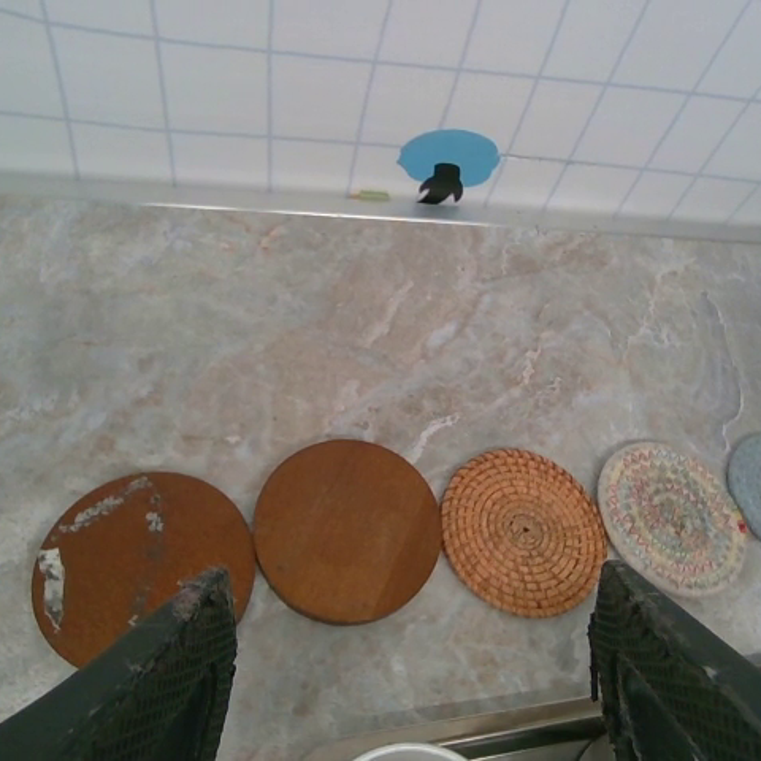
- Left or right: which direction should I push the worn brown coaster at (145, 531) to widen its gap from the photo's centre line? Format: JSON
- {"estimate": "left"}
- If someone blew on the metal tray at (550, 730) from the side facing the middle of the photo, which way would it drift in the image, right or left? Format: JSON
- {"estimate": "right"}
